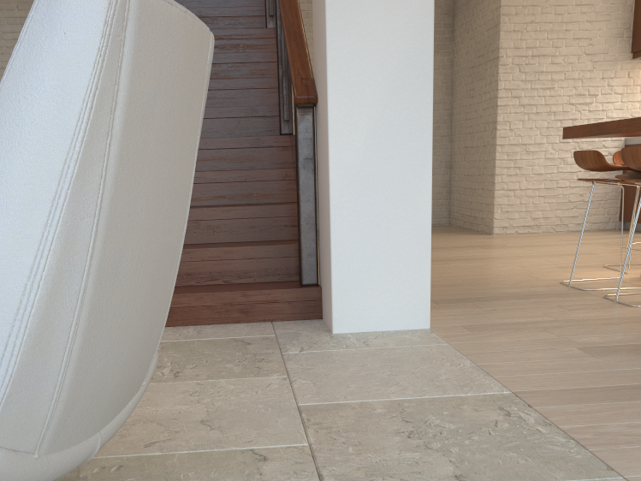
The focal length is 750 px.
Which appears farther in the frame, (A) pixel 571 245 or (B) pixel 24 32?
(A) pixel 571 245

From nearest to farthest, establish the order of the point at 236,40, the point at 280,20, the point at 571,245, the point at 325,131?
the point at 325,131 < the point at 280,20 < the point at 236,40 < the point at 571,245

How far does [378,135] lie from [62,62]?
2.38 m

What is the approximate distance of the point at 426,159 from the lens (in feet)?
10.9

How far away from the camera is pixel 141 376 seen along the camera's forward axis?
143cm

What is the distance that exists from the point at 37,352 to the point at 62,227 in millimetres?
178

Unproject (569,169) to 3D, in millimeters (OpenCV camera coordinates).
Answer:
(2513, -685, 7893)

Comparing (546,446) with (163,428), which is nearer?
(546,446)

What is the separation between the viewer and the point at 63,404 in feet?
3.59

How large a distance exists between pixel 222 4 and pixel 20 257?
526 cm

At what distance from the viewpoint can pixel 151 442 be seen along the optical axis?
2.00 m

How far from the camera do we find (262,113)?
4.80m

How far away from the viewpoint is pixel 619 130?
14.0 ft

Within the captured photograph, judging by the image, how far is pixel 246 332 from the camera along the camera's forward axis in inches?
135

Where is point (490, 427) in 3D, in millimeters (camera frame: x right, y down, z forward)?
(479, 522, 2058)

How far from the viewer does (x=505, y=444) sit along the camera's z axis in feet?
6.31

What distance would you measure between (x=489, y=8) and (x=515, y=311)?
5.03 meters

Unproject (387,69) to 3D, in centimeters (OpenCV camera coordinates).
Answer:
(27, -69, 327)

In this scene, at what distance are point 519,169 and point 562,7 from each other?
1.53m

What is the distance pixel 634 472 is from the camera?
5.65 ft

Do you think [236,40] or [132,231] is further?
[236,40]

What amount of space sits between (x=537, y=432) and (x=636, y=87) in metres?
6.72

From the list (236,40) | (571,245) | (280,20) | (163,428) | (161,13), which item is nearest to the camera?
(161,13)
